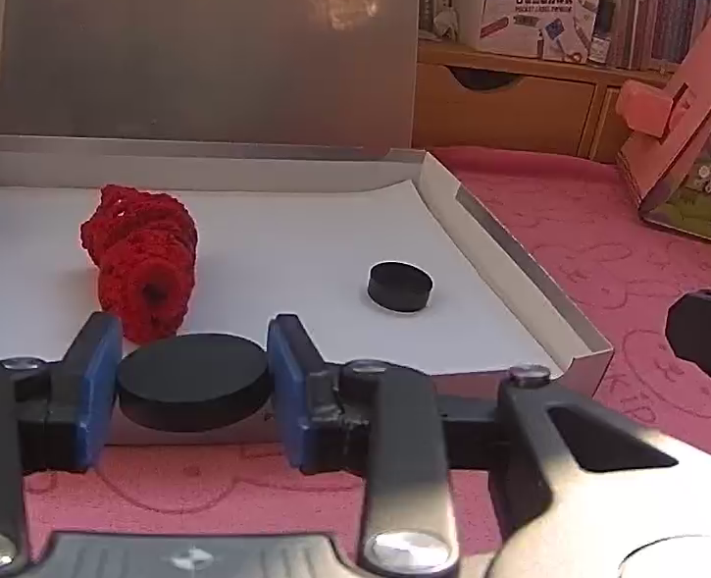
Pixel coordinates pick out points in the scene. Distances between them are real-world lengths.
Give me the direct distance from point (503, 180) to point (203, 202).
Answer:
A string stretched from point (503, 180) to point (203, 202) would measure 26.0 centimeters.
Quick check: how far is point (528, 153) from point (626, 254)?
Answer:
The Euclidean distance from point (528, 153) to point (626, 254) measures 13.9 centimeters.
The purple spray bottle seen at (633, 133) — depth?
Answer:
I don't see the purple spray bottle anywhere in the frame.
